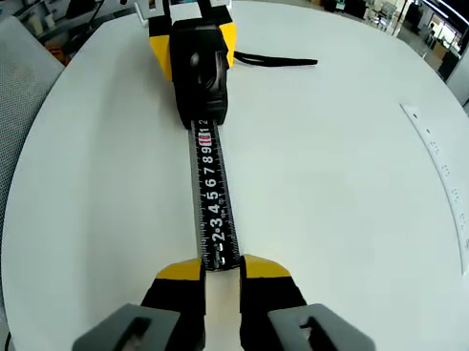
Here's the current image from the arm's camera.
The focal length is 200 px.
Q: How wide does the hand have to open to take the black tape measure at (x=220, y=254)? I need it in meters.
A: 0.021
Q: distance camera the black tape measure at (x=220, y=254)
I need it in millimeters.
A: 117
